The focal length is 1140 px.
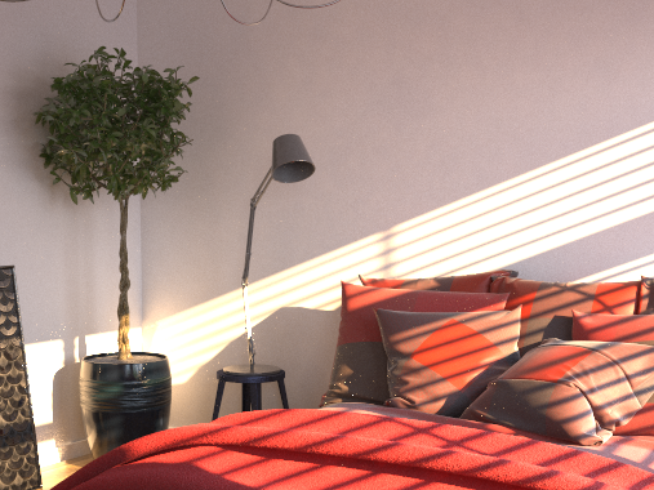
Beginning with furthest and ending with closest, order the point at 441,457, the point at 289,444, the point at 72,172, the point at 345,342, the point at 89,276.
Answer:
the point at 89,276, the point at 72,172, the point at 345,342, the point at 289,444, the point at 441,457

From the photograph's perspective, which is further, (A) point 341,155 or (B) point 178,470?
(A) point 341,155

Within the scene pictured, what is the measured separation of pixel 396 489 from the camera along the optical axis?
321cm

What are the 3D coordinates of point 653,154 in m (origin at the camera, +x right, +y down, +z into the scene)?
(1.38, -0.39, 4.82)

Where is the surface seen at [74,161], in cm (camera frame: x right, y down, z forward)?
(-114, -37, 534)

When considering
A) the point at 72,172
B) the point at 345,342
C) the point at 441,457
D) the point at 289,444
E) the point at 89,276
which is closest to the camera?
the point at 441,457

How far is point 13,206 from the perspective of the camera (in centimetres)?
549

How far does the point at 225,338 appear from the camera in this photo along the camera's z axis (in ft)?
19.7

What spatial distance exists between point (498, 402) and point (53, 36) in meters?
2.96

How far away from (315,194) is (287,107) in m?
0.45

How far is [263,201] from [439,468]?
2875 mm

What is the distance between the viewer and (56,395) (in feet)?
18.8

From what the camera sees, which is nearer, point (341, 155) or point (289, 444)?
point (289, 444)

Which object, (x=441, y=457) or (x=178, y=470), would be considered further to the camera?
(x=178, y=470)

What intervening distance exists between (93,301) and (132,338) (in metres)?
0.37

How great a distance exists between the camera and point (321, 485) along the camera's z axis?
10.8 feet

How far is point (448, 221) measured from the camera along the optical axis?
5.32 m

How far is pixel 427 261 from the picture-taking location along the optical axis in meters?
5.39

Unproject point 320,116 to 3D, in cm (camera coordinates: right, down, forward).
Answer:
(-3, -62, 566)

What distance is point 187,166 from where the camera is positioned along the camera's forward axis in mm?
6089

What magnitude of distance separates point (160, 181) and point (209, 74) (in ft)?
2.54

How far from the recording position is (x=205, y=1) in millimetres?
5983

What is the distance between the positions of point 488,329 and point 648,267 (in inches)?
32.2
